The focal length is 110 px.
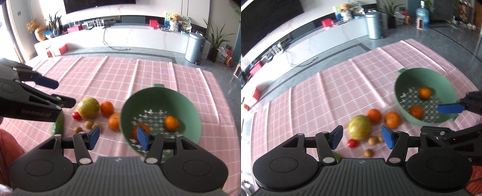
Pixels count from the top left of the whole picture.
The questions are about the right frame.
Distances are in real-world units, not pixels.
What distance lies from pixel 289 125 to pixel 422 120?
0.471 m

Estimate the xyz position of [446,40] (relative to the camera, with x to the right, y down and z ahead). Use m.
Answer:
(1.428, -1.016, 1.280)

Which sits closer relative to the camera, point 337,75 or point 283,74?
point 337,75

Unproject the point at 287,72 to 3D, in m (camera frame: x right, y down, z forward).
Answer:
(-1.121, -0.425, 1.377)

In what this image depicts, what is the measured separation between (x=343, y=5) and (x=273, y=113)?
5.431 ft

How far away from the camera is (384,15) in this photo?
1.382 m

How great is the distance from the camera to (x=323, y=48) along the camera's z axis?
143.4 centimetres

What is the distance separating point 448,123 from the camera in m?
0.273

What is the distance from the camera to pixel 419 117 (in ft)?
0.907

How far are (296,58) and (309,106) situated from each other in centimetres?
132.4

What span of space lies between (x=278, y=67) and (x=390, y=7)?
1.978 meters

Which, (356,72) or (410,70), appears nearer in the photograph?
(410,70)

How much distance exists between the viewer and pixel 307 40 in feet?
4.028

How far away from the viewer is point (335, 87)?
0.434 metres

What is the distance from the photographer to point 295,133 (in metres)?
0.343

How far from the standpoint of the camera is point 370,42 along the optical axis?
139.2 centimetres

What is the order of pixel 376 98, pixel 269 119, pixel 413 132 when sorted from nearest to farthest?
pixel 413 132, pixel 376 98, pixel 269 119
